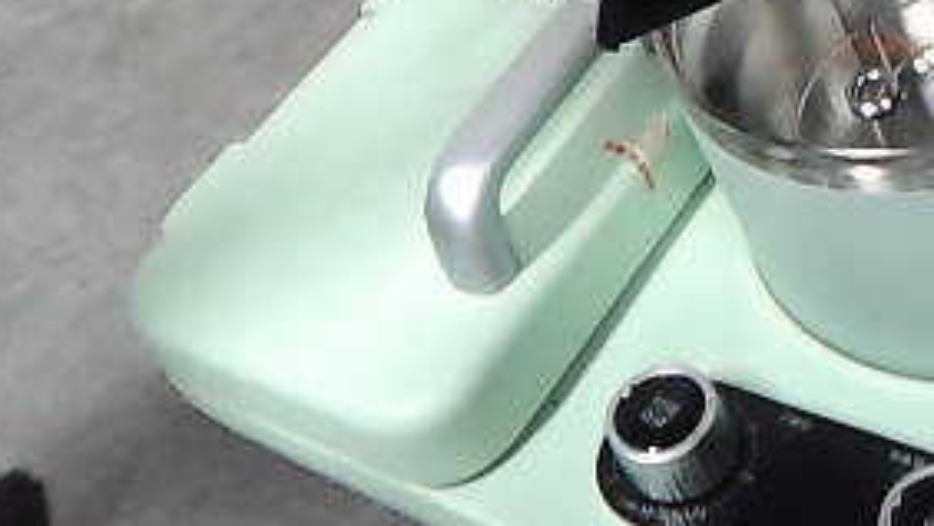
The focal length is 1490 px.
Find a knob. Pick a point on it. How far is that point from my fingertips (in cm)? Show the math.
Where the fingertips would meet: pixel (575, 515), depth ≈ 12.3 cm
Knob: pixel (674, 435), depth ≈ 40.5 cm
Ahead = object depth - fingertip depth = 40.5 - 12.3 = 28.2 cm
Right of the fingertips ≈ 2.9 cm
Down from the fingertips ≈ 4.6 cm
Total distance = sqrt(ahead^2 + right^2 + down^2) = sqrt(28.2^2 + 2.9^2 + 4.6^2) = 28.7 cm
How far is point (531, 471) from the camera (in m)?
0.437
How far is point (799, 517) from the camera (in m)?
0.392
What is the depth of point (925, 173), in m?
0.349
